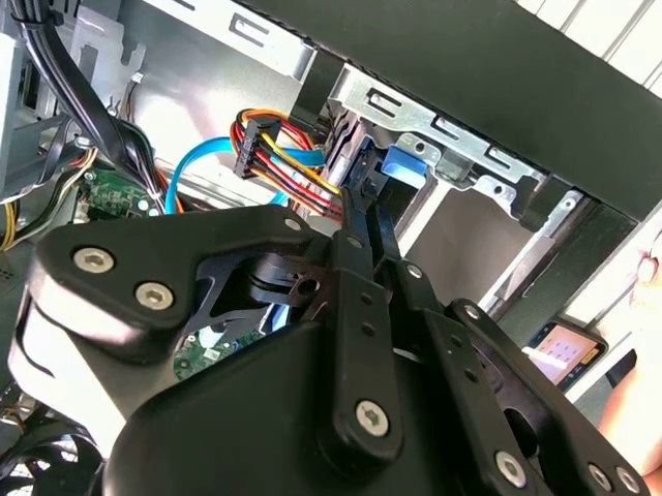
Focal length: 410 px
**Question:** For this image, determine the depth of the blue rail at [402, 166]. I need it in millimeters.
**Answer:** 149 millimeters

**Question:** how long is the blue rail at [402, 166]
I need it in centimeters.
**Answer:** 1.7 centimeters

